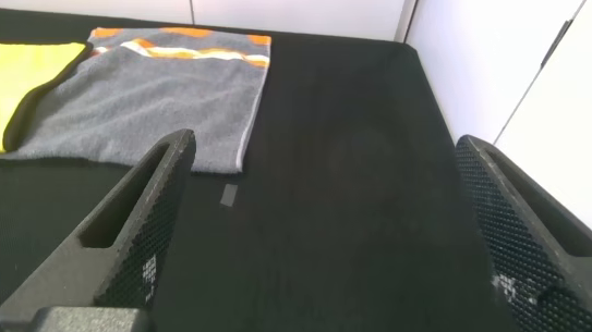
From the camera, the spot at pixel (203, 12) is more distant than the grey towel near (141, 100) by 18.7 cm.
The z-distance from the camera to the spot at pixel (256, 2) is 66.9 cm.
Relative to the camera, the spot at pixel (205, 111) is deeper than the spot at pixel (486, 306) by 16.2 cm.
The camera sees the spot at pixel (394, 277) at a depth of 34.4 cm.
